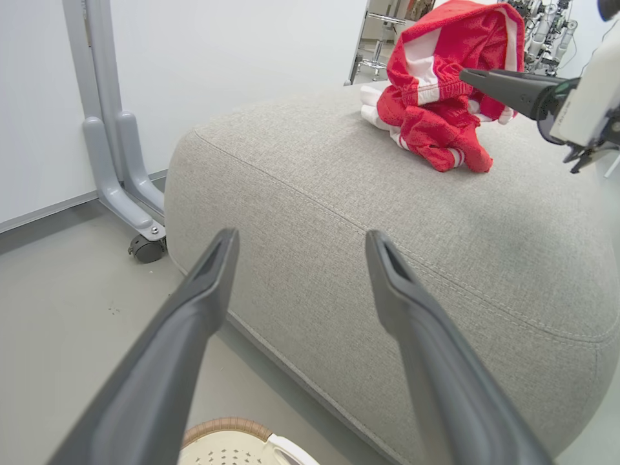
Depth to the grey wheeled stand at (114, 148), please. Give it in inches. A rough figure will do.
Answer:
About 25 inches.
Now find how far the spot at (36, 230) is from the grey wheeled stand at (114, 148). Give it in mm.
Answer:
About 241 millimetres.
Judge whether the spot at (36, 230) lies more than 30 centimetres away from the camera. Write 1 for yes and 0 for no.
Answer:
1
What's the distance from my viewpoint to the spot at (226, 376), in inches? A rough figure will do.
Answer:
About 19 inches.
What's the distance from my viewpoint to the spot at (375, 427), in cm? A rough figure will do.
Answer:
About 35 centimetres.
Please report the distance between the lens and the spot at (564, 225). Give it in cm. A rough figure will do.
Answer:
About 33 centimetres.
